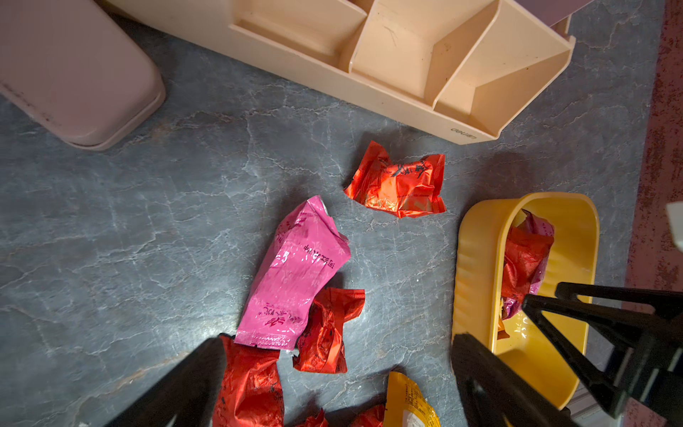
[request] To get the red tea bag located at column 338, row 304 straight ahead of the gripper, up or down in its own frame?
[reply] Down
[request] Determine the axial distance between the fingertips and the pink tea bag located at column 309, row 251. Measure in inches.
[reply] 3.3 in
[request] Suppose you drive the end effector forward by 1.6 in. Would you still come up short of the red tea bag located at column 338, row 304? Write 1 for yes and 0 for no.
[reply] 1
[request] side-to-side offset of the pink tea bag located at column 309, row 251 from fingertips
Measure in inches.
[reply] Left 0.8 in
